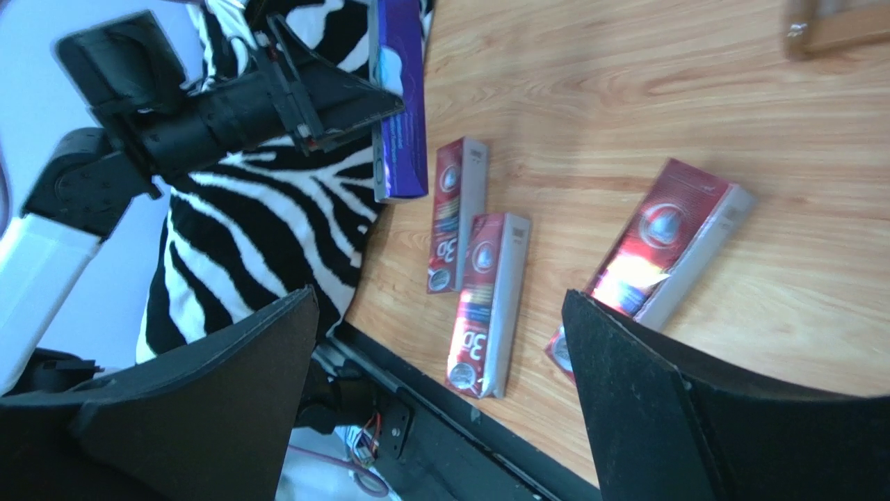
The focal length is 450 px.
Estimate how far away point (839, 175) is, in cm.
29.5
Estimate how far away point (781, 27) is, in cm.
34.1
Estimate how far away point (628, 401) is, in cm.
9.8
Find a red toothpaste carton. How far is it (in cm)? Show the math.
Location: (498, 241)
Edge pixels: (473, 396), (503, 213)
Size in pixels = √((503 − 473)² + (396 − 213)²) = 185 px
Real size ≈ 19.3 cm
Depth = focal length × real size / size in pixels = 450 × 19.3 / 185 = 46.9 cm
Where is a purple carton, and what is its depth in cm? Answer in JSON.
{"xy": [397, 190], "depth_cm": 38.9}
